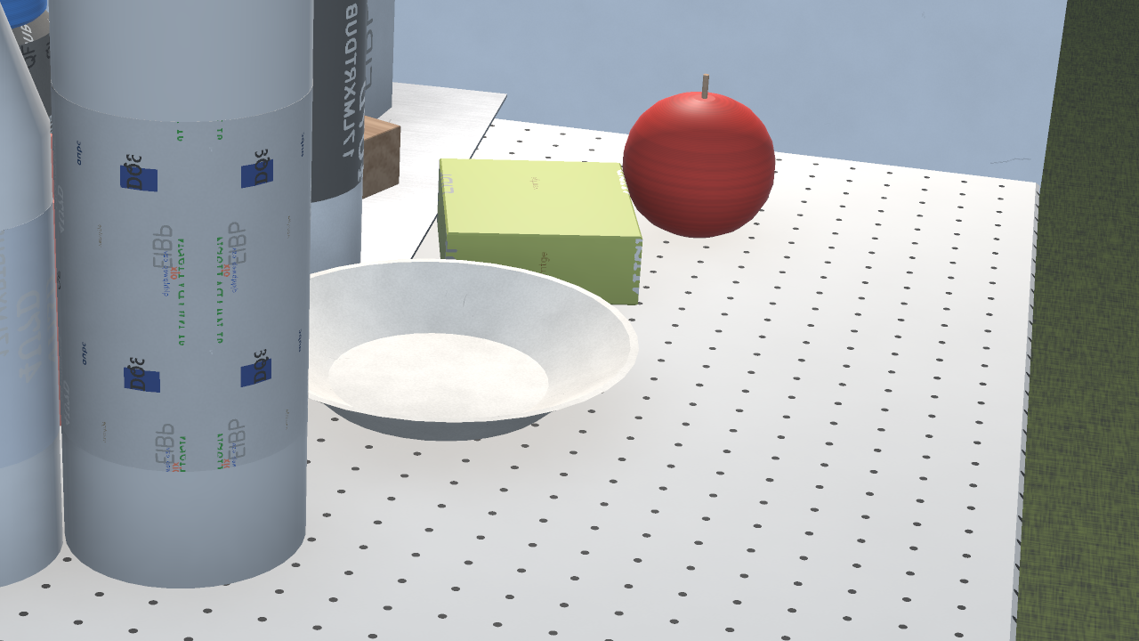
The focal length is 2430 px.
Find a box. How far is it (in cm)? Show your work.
Position in the image: (544, 221)
Opposite edges: (438, 229), (641, 234)
Apparent span = sqrt((641 - 438)**2 + (234 - 229)**2) = 203 px
Actual span ~ 8.0 cm
Depth = focal length * actual span / apparent span = 2430 * 8.0 / 203 = 95.8 cm
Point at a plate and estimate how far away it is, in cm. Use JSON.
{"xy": [458, 346], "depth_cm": 90.1}
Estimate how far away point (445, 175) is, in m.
0.999
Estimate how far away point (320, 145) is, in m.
0.921
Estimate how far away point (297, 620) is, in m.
0.727
